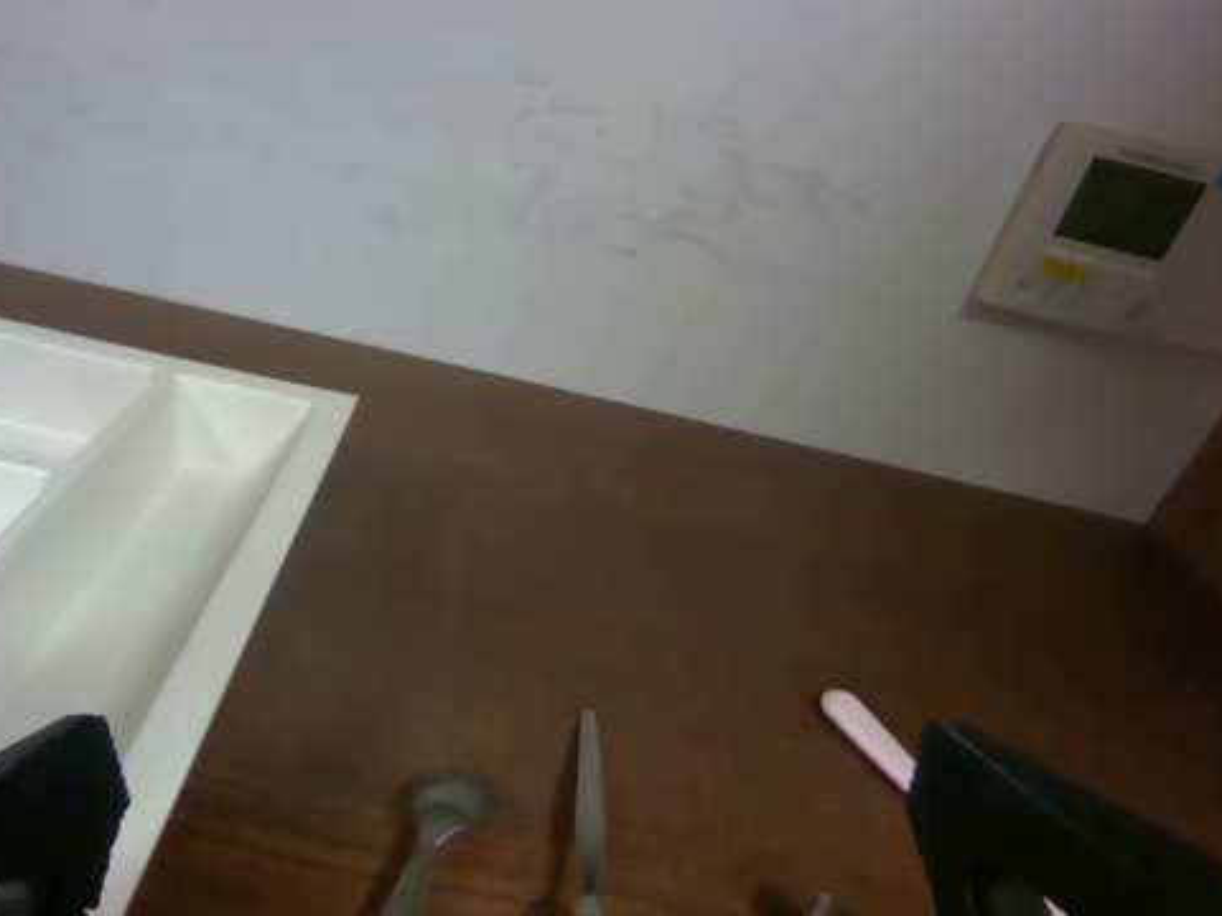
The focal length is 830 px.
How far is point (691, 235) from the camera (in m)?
0.58
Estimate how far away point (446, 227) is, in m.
0.59
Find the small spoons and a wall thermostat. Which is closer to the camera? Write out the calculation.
Small spoons: pixel (434, 828), depth ≈ 28.2 cm
Wall thermostat: pixel (1113, 230), depth ≈ 55.6 cm
Comparison: 28.2 < 55.6
Closer to the camera: small spoons
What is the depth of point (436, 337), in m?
0.63
